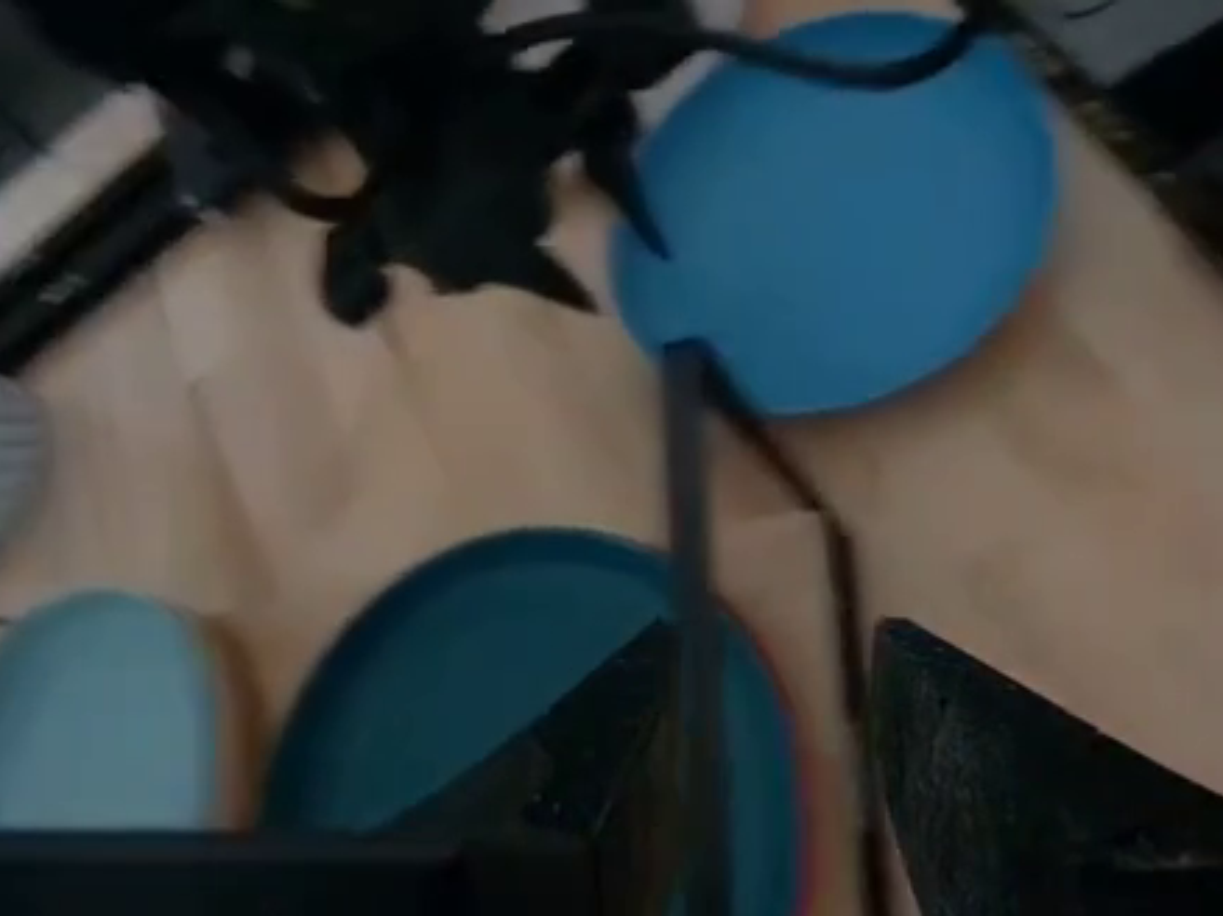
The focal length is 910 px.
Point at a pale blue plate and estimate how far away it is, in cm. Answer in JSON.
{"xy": [853, 205], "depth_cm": 41.8}
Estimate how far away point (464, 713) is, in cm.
32.9
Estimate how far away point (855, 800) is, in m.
0.325
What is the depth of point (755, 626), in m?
0.336
